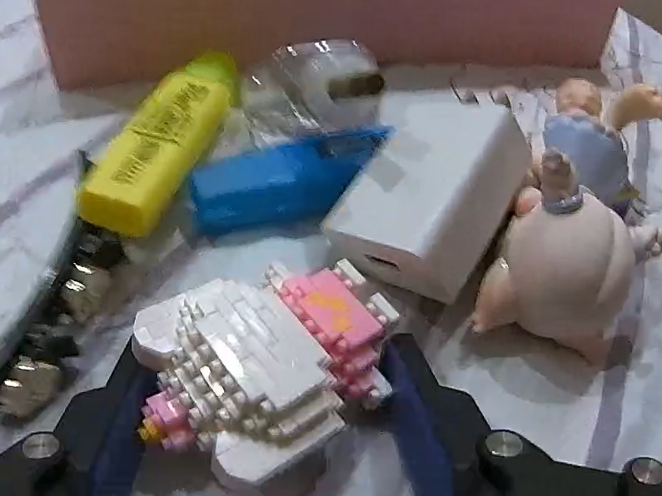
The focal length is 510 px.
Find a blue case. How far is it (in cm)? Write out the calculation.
Pixel: (295, 181)
Endpoints: (286, 143), (303, 220)
Size in pixels = √((303 − 286)² + (220 − 143)²) = 79 px
True size ≈ 2.4 cm
Depth = focal length × true size ÷ size in pixels = 510 × 2.4 ÷ 79 = 15.5 cm
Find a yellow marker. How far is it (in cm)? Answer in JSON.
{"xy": [146, 163], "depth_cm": 13.7}
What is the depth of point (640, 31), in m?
0.270
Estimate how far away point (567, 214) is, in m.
0.109
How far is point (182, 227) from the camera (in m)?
0.150
